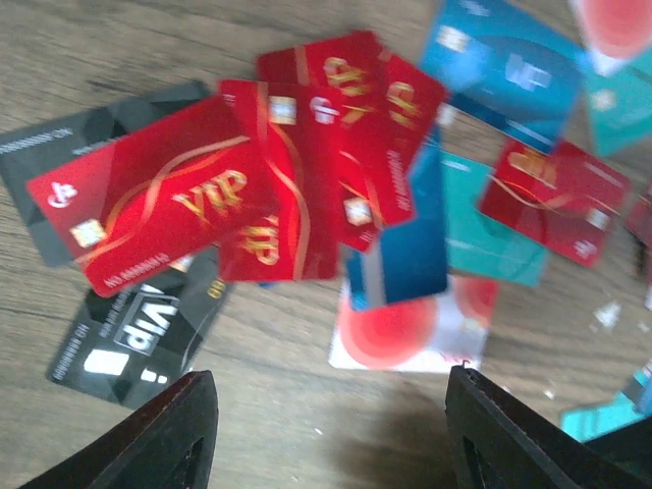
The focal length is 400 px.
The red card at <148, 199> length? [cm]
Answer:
8.7 cm
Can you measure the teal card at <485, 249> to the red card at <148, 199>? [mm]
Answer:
164 mm
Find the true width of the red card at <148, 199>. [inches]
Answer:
2.1 in
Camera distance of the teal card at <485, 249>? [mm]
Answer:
209 mm
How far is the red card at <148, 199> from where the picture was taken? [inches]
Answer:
6.5 in
